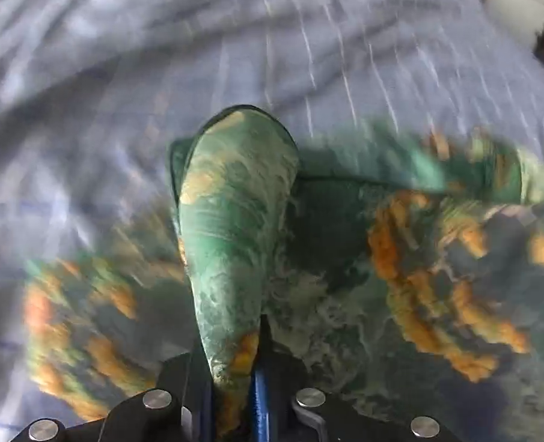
What depth does the camera see point [479, 435] at?
Options: 7.3 centimeters | 15.8 centimeters
15.8 centimeters
Range to point [291, 382]?
Options: 15.4 centimeters | 2.4 centimeters | 4.4 centimeters | 8.2 centimeters
8.2 centimeters
How much extra distance from the camera does point [80, 0] have compared with point [54, 155]?
Options: 19.1 centimeters | 53.5 centimeters | 32.0 centimeters
19.1 centimeters
Taking depth into account, what's the distance between point [35, 4] and point [80, 0]?
Options: 8.4 centimeters | 6.0 centimeters | 11.9 centimeters
8.4 centimeters
Need to know how much deeper point [35, 4] is than point [35, 137].
Options: 17.5 centimeters | 34.7 centimeters | 68.8 centimeters | 8.8 centimeters
17.5 centimeters
